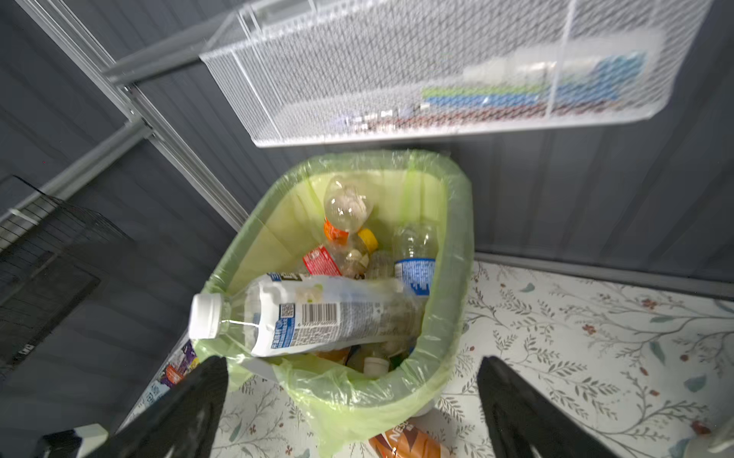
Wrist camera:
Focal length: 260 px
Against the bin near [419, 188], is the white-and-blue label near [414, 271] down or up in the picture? down
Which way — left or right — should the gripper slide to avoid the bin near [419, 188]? left
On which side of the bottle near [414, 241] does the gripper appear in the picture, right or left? left
